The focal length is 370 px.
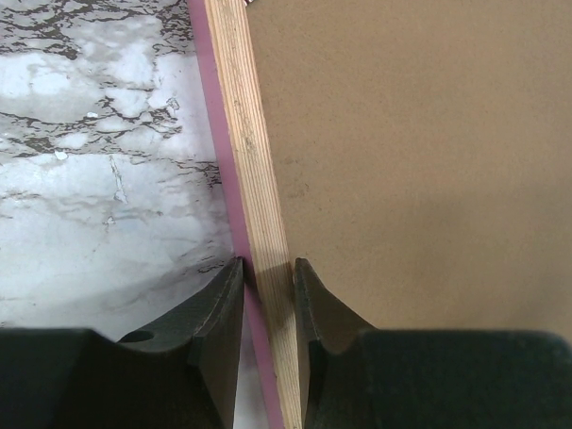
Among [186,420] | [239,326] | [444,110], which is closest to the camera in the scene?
[186,420]

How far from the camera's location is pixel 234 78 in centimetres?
13.8

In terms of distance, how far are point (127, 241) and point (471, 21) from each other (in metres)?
0.220

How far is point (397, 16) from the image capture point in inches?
7.42

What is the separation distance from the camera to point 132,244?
5.39 inches

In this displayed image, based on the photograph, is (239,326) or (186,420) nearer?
(186,420)

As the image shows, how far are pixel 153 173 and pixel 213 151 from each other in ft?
0.083

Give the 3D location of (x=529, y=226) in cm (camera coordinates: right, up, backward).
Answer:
(15.7, -0.8, -23.7)

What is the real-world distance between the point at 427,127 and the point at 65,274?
181 millimetres

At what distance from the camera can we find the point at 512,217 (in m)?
0.229

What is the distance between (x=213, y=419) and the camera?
8.3 centimetres

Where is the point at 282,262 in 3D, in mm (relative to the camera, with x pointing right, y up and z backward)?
(-1, -20, -151)

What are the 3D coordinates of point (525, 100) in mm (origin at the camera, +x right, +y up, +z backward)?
(152, 73, -234)

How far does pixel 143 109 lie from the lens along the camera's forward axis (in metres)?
0.138

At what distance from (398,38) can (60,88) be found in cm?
15.6

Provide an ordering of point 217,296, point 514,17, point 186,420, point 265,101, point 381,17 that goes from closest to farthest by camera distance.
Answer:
point 186,420 → point 217,296 → point 265,101 → point 381,17 → point 514,17

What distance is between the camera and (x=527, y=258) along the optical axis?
23.6 cm

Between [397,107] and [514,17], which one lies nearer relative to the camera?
[397,107]

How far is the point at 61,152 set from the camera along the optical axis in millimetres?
126

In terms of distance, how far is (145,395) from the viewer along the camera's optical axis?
0.169ft

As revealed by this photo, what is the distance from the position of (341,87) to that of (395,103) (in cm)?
3.3

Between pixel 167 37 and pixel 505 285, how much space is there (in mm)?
230

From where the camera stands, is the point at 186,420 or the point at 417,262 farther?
the point at 417,262
